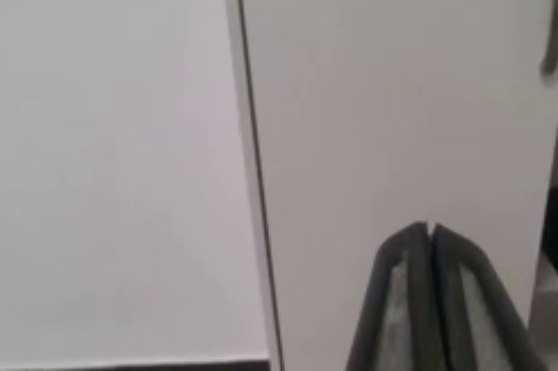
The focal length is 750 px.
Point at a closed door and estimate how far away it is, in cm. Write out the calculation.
Location: (406, 114)
Opposite edges: (258, 179), (550, 171)
Size in the image = √((550 - 258)² + (179 - 171)²) = 292 px
Real size ≈ 27.1 cm
Distance = focal length · real size / size in the image = 750 · 27.1 / 292 = 69.6 cm
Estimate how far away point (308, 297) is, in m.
0.77
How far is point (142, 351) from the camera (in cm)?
118.8
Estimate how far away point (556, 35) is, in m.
0.61
